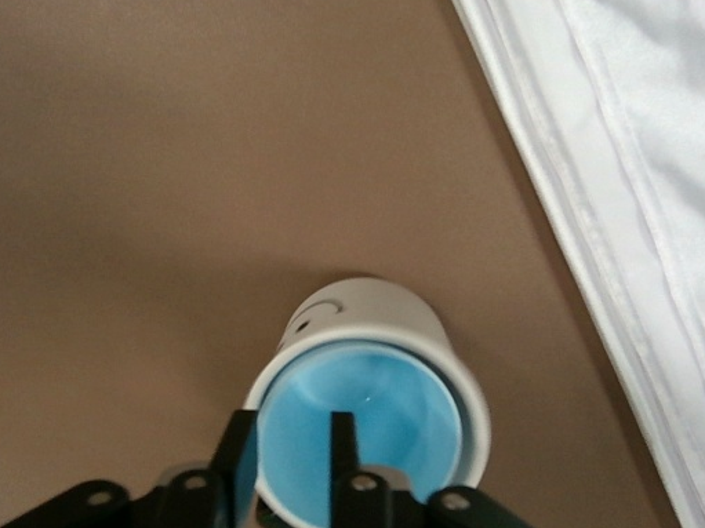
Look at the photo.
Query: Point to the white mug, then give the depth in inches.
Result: (369, 313), 7.6 in
